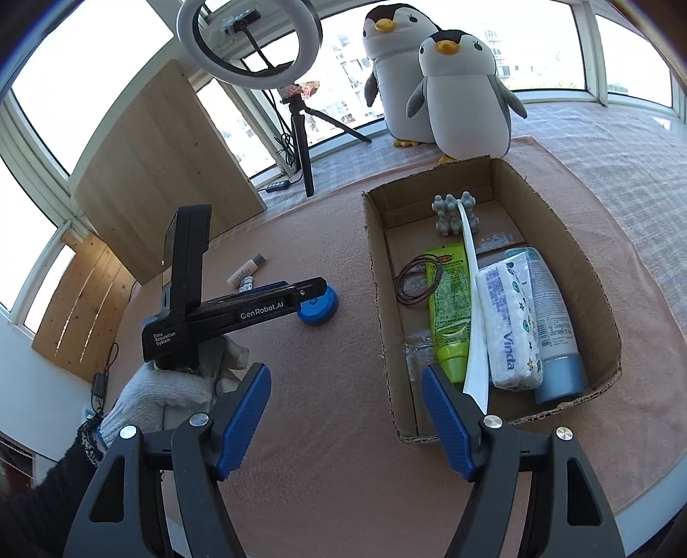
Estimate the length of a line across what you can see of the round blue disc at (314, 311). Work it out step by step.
Physical size ≈ 4.7 cm
Edge pixels: (302, 320), (337, 297)
Size in pixels = sqrt((337 - 302)^2 + (320 - 297)^2) = 42 px
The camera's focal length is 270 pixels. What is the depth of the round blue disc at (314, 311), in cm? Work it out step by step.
Distance from the camera = focal length * physical size / size in pixels = 270 * 4.7 / 42 = 30.2 cm
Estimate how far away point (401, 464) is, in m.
0.18
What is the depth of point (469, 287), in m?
0.22
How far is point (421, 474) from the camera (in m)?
0.17
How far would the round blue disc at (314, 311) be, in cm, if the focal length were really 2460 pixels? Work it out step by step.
Distance from the camera = focal length * physical size / size in pixels = 2460 * 4.7 / 42 = 275.3 cm
